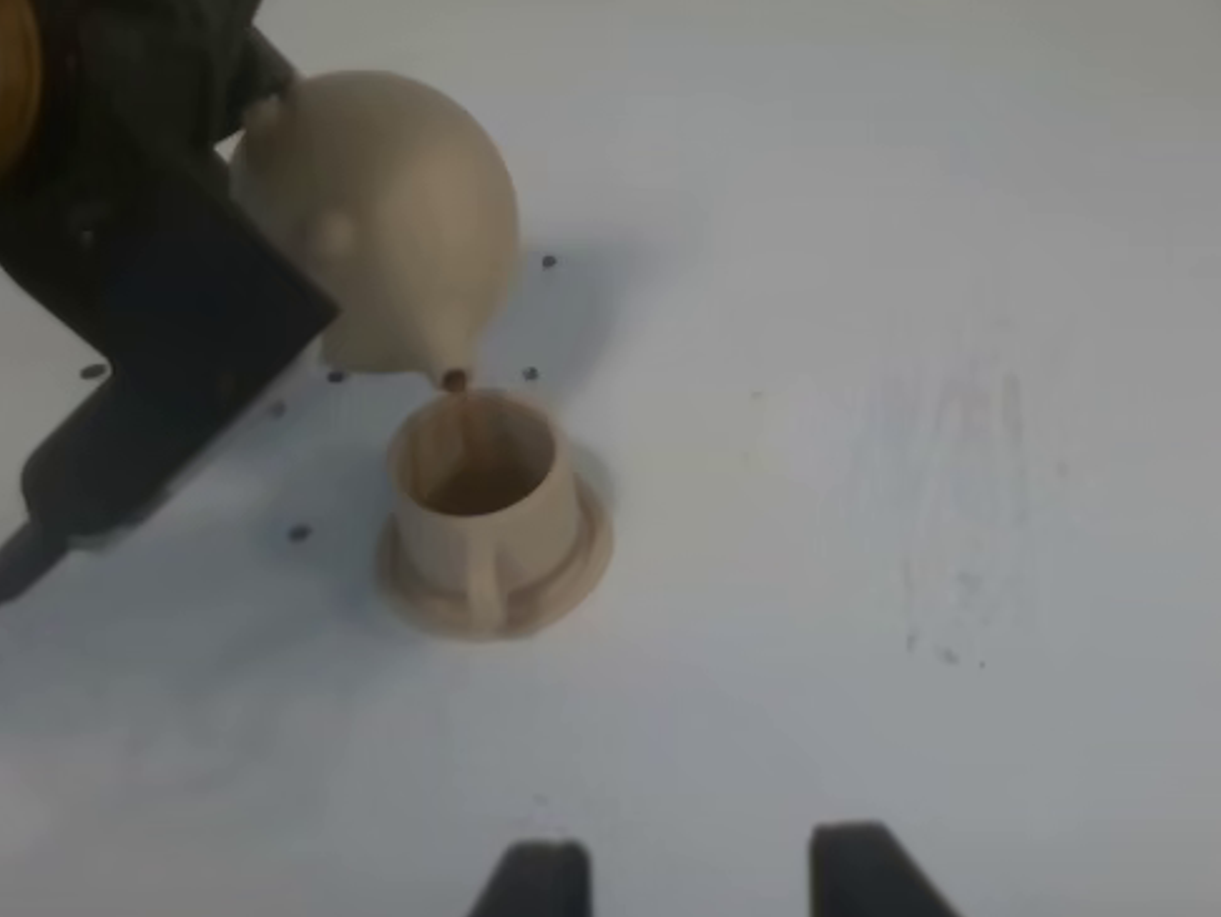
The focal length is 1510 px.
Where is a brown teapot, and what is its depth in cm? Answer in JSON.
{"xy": [415, 209], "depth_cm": 35.3}
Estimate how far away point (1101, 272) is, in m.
0.540
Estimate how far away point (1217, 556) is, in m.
0.447
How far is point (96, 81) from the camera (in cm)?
27.6
